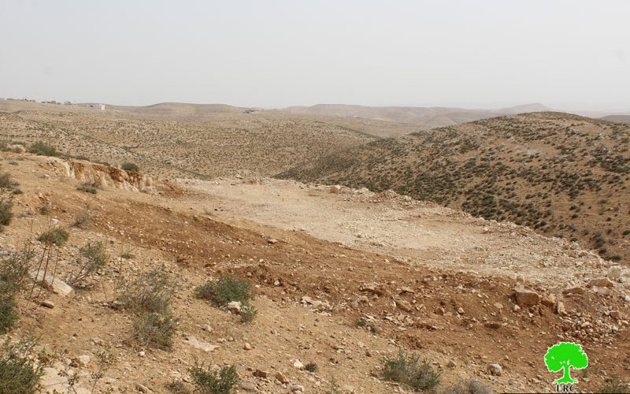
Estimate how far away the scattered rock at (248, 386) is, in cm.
472.7
